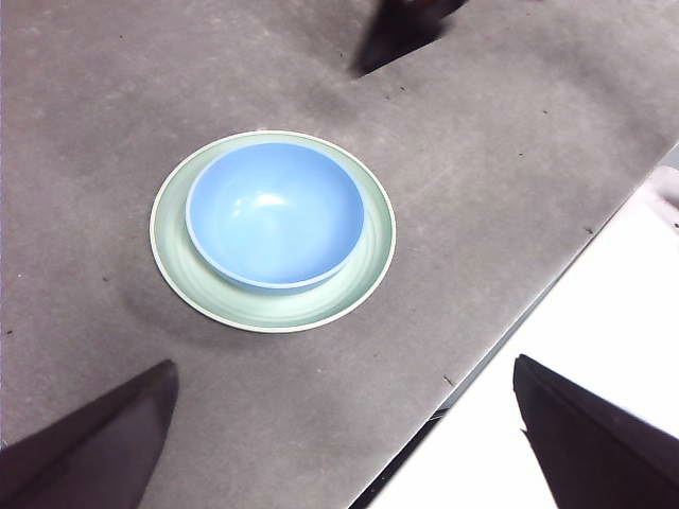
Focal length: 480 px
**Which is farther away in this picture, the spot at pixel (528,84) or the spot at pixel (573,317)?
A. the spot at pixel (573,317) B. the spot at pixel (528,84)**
B. the spot at pixel (528,84)

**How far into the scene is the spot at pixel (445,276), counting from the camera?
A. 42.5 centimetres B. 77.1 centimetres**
A. 42.5 centimetres

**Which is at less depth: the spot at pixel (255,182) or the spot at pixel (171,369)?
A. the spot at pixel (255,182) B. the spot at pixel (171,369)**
B. the spot at pixel (171,369)

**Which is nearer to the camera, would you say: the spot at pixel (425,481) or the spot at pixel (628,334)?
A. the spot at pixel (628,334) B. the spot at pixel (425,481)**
B. the spot at pixel (425,481)

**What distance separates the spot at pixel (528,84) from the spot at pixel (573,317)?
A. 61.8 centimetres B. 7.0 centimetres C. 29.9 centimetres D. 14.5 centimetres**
C. 29.9 centimetres

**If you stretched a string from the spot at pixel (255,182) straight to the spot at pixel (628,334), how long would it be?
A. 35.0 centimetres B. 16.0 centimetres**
A. 35.0 centimetres

